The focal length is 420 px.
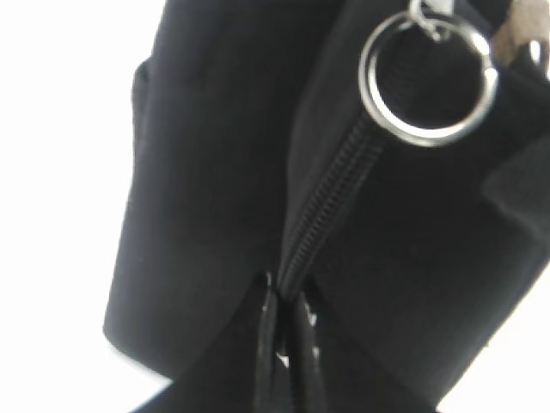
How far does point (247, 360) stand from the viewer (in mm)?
76

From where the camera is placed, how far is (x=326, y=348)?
0.08 metres

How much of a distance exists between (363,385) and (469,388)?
0.510 ft

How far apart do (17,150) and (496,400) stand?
0.854ft

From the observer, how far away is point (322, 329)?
0.284 ft

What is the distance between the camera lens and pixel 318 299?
9.9cm

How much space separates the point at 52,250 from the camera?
0.19 metres

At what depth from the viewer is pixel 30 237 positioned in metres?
0.19

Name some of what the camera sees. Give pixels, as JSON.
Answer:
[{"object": "zip track", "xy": [331, 202]}]

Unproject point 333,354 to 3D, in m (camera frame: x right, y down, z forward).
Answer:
(0.010, 0.029, 0.078)

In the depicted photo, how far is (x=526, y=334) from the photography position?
8.44 inches

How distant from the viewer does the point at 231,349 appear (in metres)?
0.08

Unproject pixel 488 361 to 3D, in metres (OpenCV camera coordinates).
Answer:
(0.100, 0.079, 0.202)
